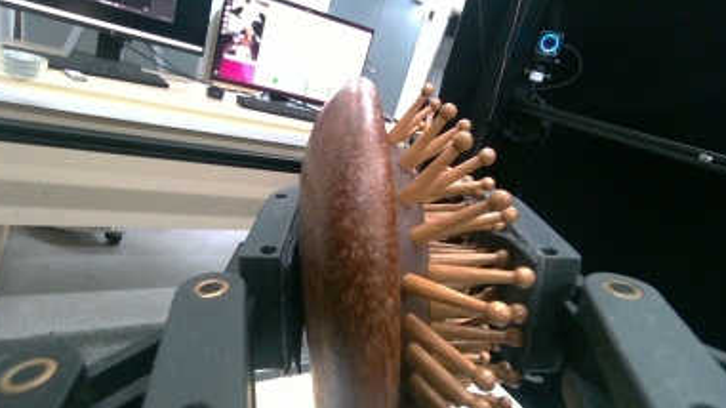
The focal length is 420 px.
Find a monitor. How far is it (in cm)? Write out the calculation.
Location: (292, 50)
Endpoints: (219, 29), (362, 70)
Size in pixels = sqrt((362 - 219)^2 + (70 - 29)^2) = 149 px
True size: about 60.0 cm
Depth = focal length * true size / size in pixels = 420 * 60.0 / 149 = 169.1 cm
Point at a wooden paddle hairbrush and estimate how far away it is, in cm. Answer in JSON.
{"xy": [383, 346], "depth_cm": 7.0}
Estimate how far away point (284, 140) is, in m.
1.368
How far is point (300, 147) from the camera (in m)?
1.415
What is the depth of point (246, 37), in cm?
154.7
